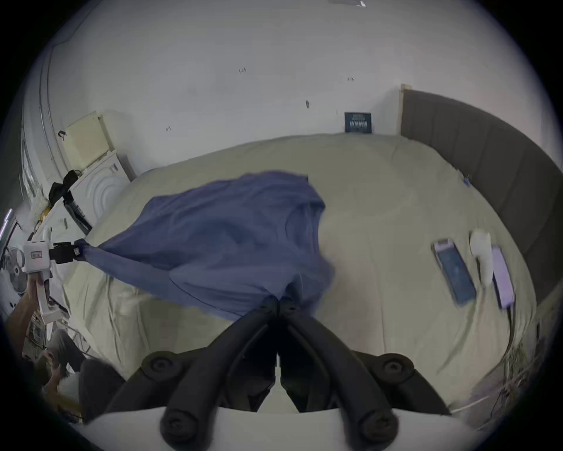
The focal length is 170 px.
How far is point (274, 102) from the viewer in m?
0.805

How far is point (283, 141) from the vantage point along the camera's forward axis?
2.710ft

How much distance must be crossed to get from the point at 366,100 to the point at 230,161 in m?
0.873

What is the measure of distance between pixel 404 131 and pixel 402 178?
1.989 ft

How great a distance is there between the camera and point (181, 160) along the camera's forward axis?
107.6 cm

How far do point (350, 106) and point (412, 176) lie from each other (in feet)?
2.228

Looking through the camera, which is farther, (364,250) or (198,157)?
(198,157)

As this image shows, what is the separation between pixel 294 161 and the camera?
585mm

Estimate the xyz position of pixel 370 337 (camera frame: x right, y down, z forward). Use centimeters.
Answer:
(12.4, 15.6, 17.7)

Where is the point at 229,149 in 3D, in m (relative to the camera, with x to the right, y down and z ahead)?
(-0.320, -0.469, 0.925)

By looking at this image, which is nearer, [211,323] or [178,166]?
[211,323]

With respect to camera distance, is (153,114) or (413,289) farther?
(153,114)

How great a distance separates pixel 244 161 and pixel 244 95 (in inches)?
19.68

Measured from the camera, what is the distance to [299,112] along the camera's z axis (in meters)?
0.839

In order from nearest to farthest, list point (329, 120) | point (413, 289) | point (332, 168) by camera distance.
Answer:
point (413, 289) → point (332, 168) → point (329, 120)

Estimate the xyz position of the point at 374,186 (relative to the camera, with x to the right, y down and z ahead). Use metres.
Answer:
(0.252, -0.107, 0.398)

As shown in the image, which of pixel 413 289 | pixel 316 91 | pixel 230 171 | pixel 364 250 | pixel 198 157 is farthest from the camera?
pixel 198 157

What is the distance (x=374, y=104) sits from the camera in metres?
0.735

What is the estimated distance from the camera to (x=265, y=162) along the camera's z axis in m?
0.625

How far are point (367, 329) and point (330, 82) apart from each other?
109.6cm

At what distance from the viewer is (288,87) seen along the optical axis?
0.737m

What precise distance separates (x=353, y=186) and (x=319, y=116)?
701mm

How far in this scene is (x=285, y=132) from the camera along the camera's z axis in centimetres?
93.4
